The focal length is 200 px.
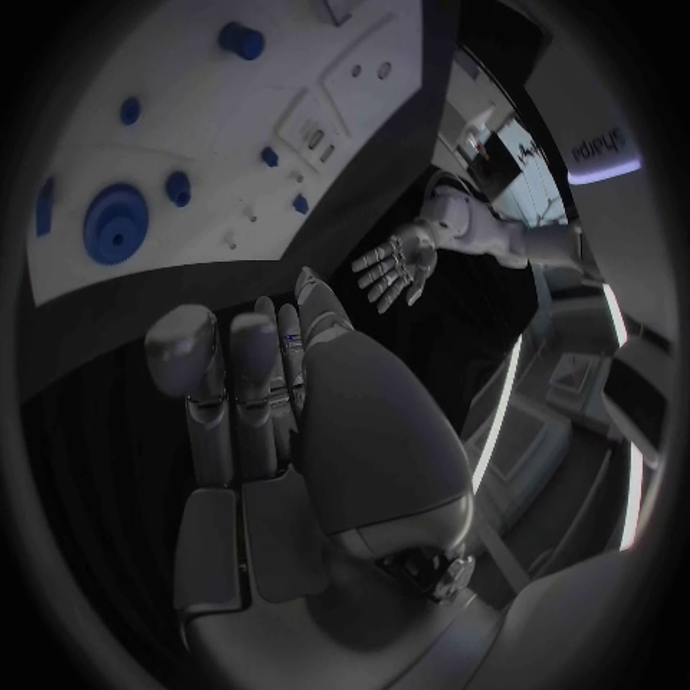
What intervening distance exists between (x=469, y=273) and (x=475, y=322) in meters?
0.26

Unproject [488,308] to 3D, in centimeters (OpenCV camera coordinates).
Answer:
(98.2, -19.4, 105.6)

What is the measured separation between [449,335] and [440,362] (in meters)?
0.14

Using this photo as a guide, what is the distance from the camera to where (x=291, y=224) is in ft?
1.00

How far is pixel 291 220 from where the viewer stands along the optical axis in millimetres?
293

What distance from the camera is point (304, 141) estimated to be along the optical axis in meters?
0.17

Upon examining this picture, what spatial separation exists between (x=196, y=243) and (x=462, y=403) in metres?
1.40

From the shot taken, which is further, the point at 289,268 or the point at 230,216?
the point at 289,268

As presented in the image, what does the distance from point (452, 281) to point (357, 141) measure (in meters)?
0.99

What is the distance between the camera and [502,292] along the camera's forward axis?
1.00 m

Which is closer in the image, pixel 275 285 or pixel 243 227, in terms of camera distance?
pixel 243 227

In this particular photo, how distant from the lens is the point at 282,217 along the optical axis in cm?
27.0

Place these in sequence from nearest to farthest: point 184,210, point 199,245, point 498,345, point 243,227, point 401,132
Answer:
point 184,210 → point 199,245 → point 243,227 → point 401,132 → point 498,345

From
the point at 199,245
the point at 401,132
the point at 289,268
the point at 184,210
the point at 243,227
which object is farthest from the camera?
the point at 289,268

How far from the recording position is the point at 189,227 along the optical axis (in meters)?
0.15

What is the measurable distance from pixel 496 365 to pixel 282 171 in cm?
152.0

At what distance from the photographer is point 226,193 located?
0.16 meters

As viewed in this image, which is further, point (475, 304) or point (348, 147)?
point (475, 304)

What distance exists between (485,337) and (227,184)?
54.14 inches

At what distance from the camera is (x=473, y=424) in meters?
2.49

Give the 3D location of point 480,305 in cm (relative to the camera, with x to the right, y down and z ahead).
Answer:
(91.9, -20.6, 105.8)

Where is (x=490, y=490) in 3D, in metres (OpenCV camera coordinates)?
(1.618, 1.253, 1.475)

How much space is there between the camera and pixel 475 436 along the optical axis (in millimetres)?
2381
